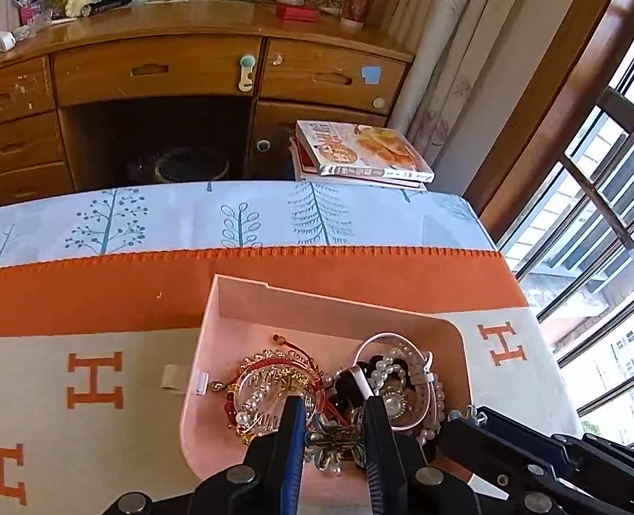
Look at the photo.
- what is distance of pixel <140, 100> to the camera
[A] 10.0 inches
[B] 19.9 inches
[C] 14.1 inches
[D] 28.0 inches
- [D]
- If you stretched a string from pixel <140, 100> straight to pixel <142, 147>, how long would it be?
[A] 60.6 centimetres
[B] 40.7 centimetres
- [B]
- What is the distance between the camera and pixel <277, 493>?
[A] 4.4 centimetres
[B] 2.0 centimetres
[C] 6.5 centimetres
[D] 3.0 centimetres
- [C]
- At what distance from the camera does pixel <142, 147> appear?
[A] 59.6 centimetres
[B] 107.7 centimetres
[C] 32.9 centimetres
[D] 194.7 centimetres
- [B]
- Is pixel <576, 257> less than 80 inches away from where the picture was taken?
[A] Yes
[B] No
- [A]
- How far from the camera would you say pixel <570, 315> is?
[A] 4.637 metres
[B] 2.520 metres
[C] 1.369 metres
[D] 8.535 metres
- [C]
